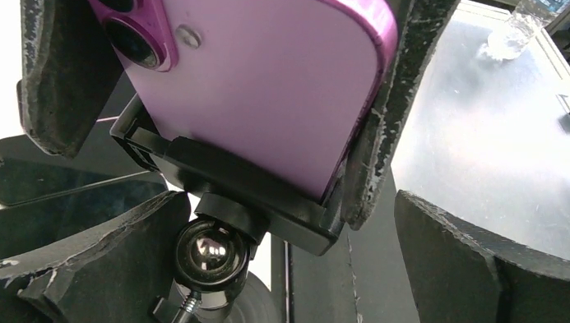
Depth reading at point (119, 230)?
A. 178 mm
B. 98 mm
B
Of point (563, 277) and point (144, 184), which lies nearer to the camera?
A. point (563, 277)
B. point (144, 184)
A
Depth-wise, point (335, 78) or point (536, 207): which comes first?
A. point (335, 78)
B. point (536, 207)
A
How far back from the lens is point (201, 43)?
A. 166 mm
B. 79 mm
B
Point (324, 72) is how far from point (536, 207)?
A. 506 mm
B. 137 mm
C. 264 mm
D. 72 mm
A
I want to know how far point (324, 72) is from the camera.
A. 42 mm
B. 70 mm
B
